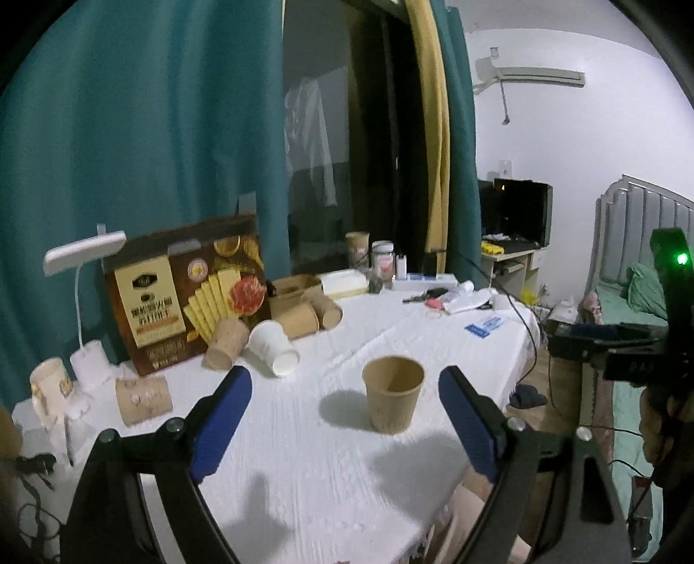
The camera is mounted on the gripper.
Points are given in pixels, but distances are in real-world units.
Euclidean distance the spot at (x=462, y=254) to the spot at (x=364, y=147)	28.9 in
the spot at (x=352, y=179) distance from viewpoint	52.7 in
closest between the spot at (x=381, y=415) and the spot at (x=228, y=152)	The spot at (x=381, y=415)
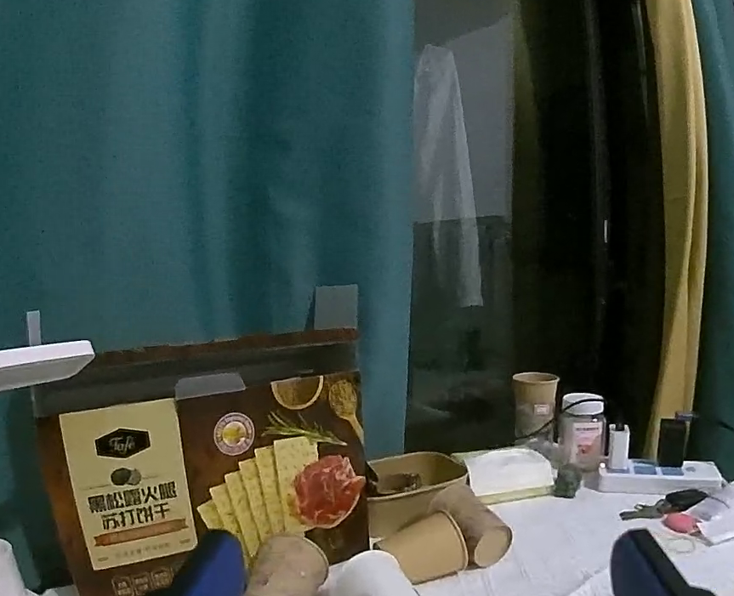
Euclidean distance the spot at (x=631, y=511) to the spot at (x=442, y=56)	58.5 in
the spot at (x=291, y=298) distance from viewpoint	24.9 in
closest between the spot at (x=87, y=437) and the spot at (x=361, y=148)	The spot at (x=87, y=437)
